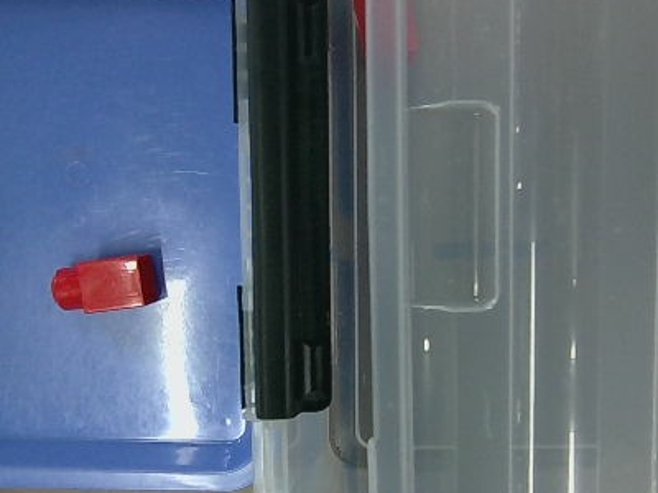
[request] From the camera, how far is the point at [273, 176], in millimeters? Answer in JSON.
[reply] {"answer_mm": 311}
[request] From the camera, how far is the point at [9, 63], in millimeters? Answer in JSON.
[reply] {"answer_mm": 486}
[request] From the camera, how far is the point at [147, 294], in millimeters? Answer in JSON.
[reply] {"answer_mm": 468}
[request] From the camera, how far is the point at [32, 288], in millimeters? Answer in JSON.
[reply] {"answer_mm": 492}
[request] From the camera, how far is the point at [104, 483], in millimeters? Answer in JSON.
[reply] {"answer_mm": 469}
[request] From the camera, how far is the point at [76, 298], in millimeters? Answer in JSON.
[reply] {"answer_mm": 463}
